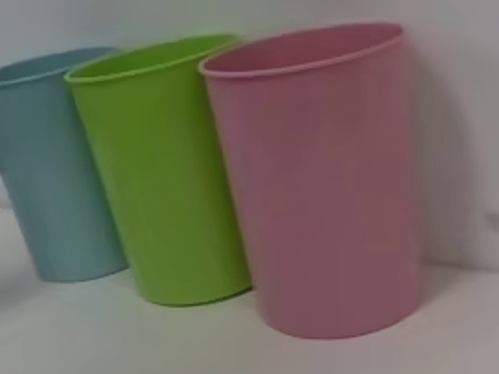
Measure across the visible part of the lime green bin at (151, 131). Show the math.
True size ~ 25.0 cm
Edges: (149, 46), (205, 301)
Size in the image = sqrt((205 - 149)**2 + (301 - 46)**2) = 261 px
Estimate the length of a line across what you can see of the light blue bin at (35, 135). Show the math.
True size ~ 24.6 cm
Edges: (38, 58), (56, 280)
Size in the image = sqrt((56 - 38)**2 + (280 - 58)**2) = 223 px
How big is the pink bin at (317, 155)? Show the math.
True size ~ 24.9 cm
Edges: (298, 32), (371, 331)
Size in the image = sqrt((371 - 298)**2 + (331 - 32)**2) = 308 px
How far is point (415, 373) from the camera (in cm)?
49.8
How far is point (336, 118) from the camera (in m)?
0.475
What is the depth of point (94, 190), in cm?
70.5
